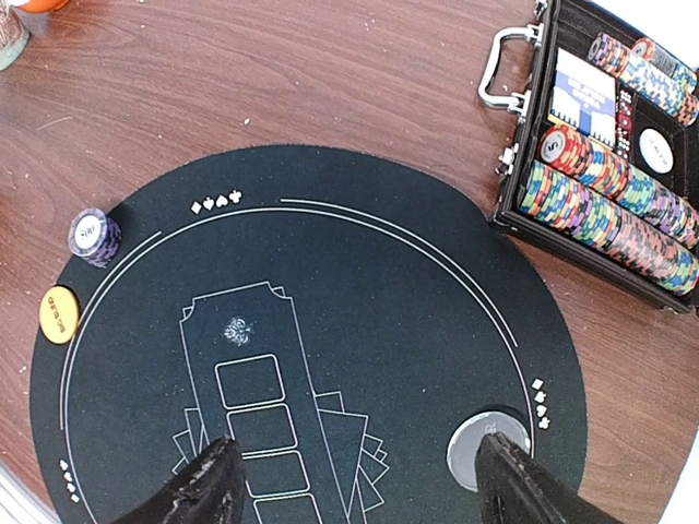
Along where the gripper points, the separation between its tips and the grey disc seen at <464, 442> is 9.9 cm.
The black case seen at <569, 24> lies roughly 41.3 cm from the fingertips.
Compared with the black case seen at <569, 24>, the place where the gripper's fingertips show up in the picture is lower.
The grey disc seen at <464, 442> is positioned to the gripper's right.
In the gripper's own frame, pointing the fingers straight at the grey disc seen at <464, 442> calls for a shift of 7.6 cm to the right and 12.4 cm down.
